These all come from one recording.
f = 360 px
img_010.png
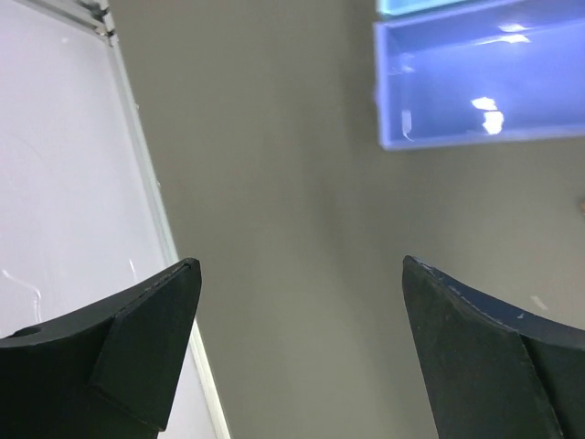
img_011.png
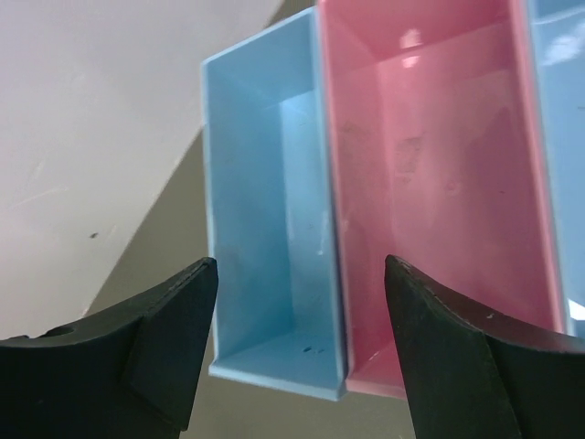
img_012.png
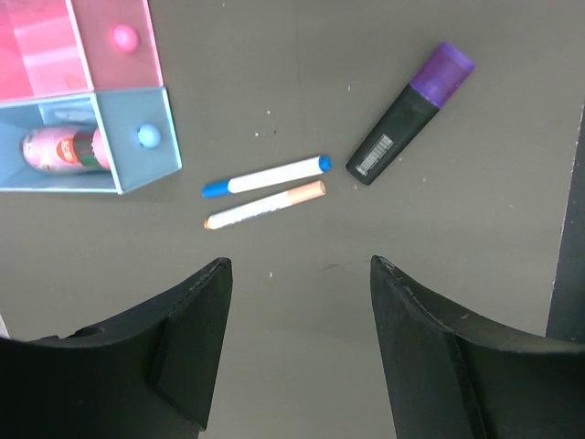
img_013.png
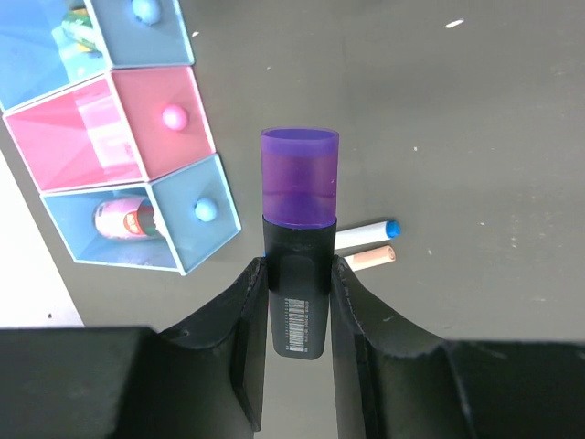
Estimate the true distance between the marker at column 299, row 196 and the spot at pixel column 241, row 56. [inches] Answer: 7.4 inches
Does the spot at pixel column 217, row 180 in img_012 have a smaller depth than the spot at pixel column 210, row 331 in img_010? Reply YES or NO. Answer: YES
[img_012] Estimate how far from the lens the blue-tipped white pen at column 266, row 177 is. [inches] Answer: 11.9 inches
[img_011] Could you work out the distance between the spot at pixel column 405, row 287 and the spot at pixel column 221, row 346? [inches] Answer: 4.2 inches
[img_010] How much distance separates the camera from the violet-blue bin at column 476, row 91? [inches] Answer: 10.3 inches
